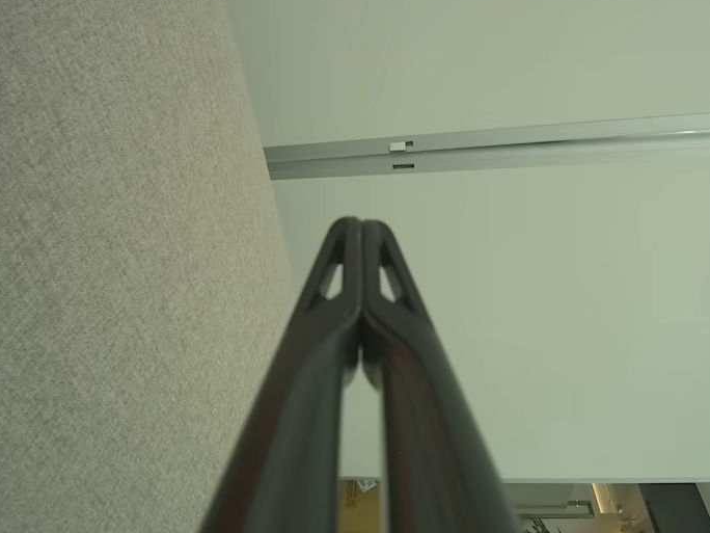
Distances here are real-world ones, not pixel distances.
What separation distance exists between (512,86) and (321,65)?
26.6 centimetres

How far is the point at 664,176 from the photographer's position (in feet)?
2.499

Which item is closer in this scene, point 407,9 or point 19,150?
point 19,150

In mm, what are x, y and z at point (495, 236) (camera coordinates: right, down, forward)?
(244, -54, 884)

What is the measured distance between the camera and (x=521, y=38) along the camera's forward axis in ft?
2.046

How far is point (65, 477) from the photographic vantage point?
0.185 metres

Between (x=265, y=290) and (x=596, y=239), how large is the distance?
667 mm

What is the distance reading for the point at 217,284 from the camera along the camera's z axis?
310 millimetres

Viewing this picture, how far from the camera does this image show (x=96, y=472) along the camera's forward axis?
0.661ft

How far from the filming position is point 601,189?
2.600 ft

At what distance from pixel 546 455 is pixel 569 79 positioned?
3.205 feet

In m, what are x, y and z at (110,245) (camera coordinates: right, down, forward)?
(-0.100, -0.008, 0.203)

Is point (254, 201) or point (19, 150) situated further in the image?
point (254, 201)

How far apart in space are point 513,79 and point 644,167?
26.3 centimetres

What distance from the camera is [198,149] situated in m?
0.283

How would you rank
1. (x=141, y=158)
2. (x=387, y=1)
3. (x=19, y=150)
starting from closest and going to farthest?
1. (x=19, y=150)
2. (x=141, y=158)
3. (x=387, y=1)

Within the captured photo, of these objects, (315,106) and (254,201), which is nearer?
(254,201)

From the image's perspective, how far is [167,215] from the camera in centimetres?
24.6

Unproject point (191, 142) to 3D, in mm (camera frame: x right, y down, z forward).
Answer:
(-91, -69, 272)

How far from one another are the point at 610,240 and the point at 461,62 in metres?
0.423

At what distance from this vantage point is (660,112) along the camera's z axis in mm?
675

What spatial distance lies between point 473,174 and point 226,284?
0.575 m

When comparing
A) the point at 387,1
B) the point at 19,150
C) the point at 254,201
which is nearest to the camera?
the point at 19,150
